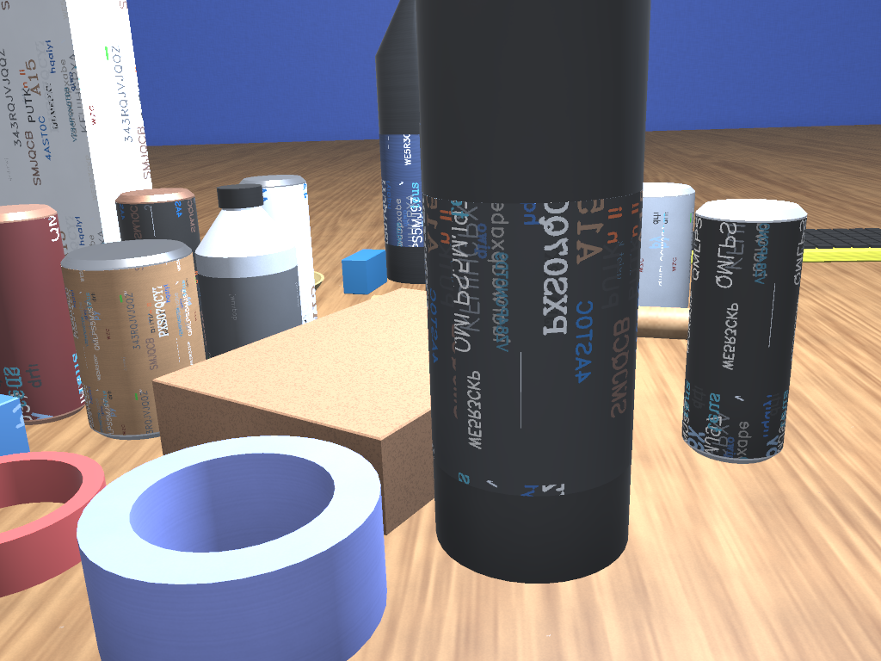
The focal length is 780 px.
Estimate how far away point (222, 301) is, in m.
0.52
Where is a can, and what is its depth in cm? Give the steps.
Position in the image: (36, 317)
Edges: (15, 204), (46, 423)
Apparent size = √((46 - 15)² + (423 - 204)²) = 221 px
Actual size ≈ 13.6 cm
Depth = focal length × actual size / apparent size = 780 × 13.6 / 221 = 48.0 cm
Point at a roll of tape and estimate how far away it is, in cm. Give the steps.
Position in the image: (246, 589)
Edges: (79, 548), (384, 548)
Apparent size = 384 - 79 = 305 px
Actual size ≈ 10.6 cm
Depth = focal length × actual size / apparent size = 780 × 10.6 / 305 = 27.1 cm
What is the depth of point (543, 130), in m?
0.27
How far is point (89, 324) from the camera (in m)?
0.45
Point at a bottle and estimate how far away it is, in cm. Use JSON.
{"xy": [246, 273], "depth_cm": 51.0}
